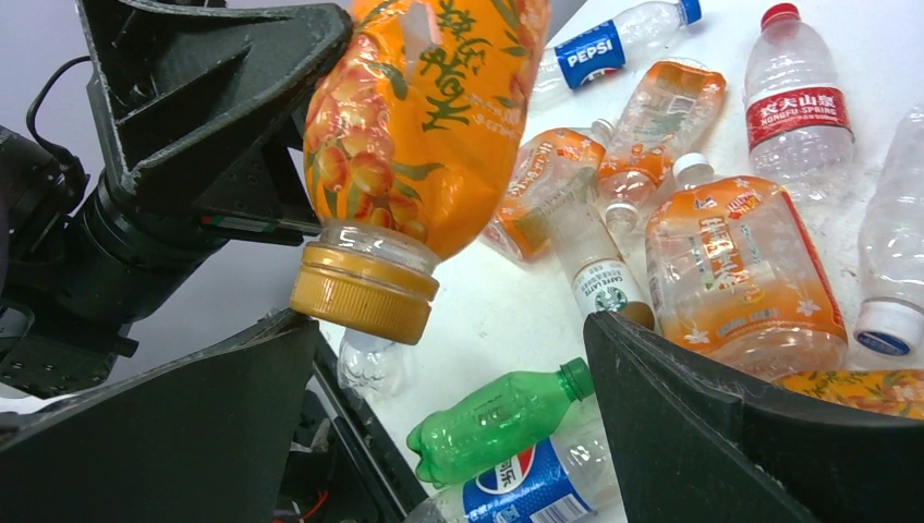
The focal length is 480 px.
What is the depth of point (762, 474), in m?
0.066
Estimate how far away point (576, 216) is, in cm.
45.3
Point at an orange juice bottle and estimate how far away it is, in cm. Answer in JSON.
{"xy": [742, 299], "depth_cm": 30.3}
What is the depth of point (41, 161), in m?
0.201
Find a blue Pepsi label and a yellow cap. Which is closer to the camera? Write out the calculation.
Blue Pepsi label: pixel (592, 57), depth ≈ 58.2 cm
Yellow cap: pixel (357, 291), depth ≈ 11.8 cm
Depths: 11.8 < 58.2
Closer to the camera: yellow cap
